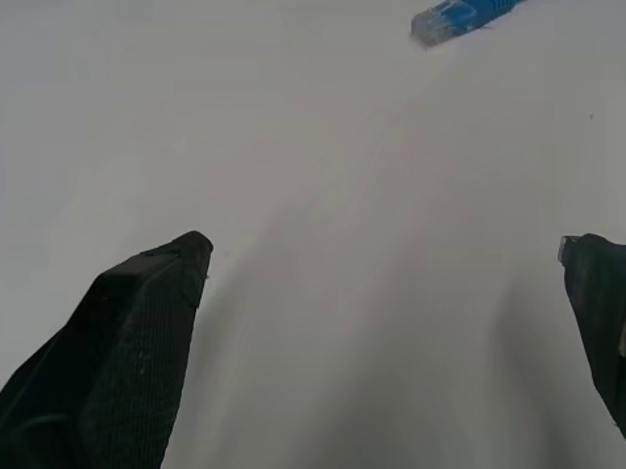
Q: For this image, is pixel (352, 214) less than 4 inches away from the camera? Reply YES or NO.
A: NO
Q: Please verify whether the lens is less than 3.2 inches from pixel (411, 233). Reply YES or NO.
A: NO
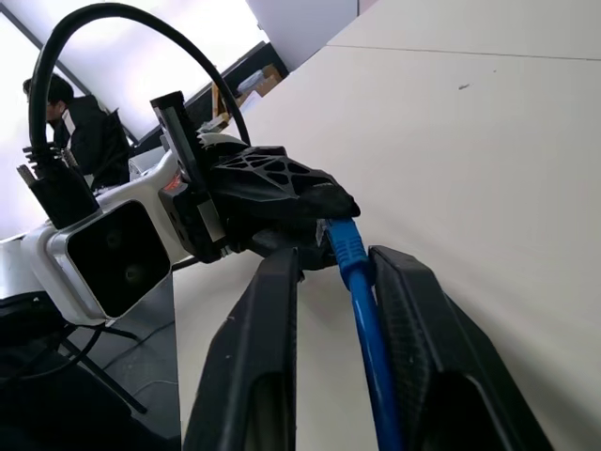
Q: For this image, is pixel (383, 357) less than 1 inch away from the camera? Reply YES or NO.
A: NO
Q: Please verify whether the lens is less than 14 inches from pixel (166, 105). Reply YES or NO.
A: YES
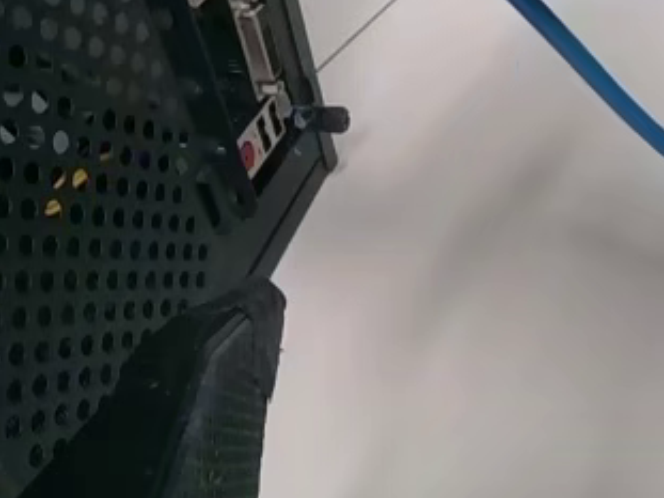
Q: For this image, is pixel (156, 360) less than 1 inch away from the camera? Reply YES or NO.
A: NO
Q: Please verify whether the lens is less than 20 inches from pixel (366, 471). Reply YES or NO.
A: YES
